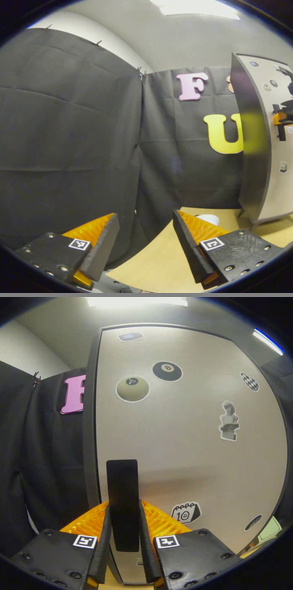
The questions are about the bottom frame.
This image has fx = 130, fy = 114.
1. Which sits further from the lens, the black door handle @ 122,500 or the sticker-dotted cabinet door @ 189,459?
the sticker-dotted cabinet door
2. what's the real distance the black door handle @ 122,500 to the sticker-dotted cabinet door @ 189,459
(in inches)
3.7 inches
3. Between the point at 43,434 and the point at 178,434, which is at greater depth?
the point at 43,434
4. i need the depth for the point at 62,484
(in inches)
22.9 inches
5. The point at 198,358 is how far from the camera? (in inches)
6.5 inches
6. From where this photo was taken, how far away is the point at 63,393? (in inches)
26.3 inches
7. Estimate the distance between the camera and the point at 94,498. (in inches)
5.4 inches
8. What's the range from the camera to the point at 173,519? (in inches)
3.6 inches
